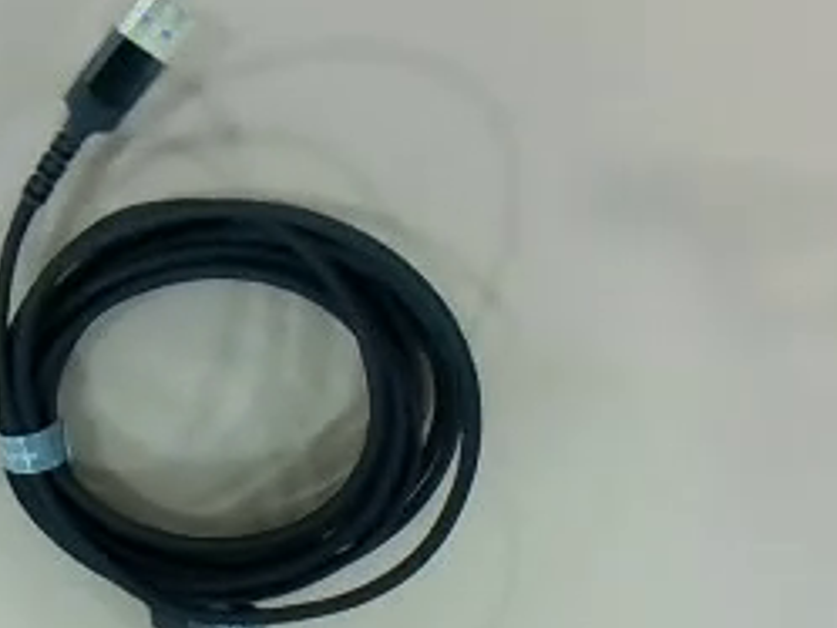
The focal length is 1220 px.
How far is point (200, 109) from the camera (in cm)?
29.9
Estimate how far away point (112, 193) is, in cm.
30.4
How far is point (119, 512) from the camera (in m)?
0.338
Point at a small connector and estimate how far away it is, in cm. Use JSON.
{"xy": [139, 48], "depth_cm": 26.5}
